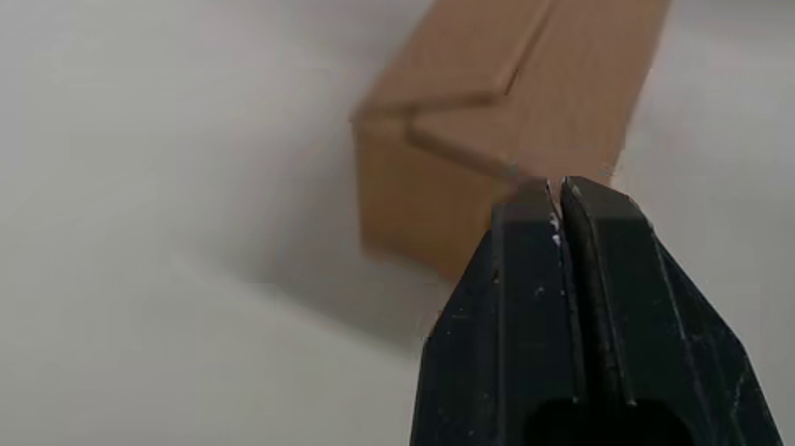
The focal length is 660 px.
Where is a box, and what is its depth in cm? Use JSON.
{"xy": [512, 89], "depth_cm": 18.7}
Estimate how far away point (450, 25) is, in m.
0.201
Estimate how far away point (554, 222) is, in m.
0.076
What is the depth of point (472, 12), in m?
0.208
